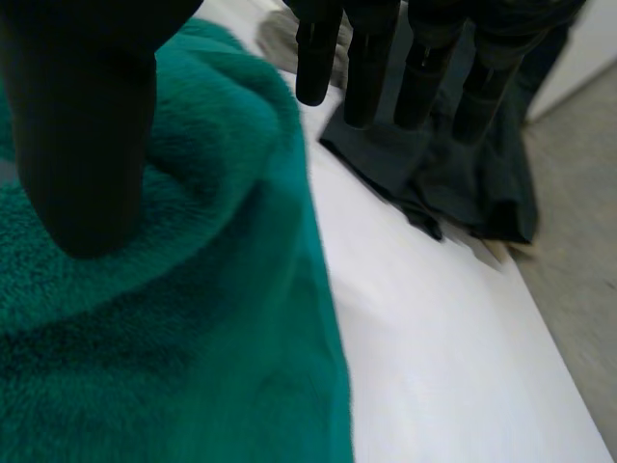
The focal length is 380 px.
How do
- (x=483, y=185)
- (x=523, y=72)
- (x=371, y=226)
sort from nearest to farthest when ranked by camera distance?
1. (x=371, y=226)
2. (x=483, y=185)
3. (x=523, y=72)

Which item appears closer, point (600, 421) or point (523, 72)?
point (600, 421)

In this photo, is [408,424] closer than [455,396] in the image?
Yes

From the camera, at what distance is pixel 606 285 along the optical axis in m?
0.530

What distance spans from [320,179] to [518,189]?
0.877 feet

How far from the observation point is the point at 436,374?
0.973ft

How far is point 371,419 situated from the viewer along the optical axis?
228 millimetres

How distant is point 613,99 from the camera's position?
2.096ft

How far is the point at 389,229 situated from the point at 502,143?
0.234m

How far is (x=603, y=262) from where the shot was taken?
546 mm

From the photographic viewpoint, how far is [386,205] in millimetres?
405

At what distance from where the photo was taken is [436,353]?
12.34 inches

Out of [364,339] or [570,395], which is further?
[570,395]

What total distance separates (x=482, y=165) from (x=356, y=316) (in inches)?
12.20

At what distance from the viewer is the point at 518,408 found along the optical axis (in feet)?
1.170

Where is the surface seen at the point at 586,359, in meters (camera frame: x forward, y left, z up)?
(0.512, -0.383, -0.178)

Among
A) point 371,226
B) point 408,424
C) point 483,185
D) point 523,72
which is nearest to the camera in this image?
point 408,424

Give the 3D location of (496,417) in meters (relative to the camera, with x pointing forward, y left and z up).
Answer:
(0.320, -0.163, -0.161)

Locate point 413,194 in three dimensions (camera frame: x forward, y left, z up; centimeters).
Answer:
(41.6, -11.8, 3.7)

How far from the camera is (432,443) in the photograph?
250mm

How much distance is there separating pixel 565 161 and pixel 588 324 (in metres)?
0.292

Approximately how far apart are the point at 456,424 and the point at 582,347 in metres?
0.367

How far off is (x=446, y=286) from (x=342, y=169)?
16.4 centimetres
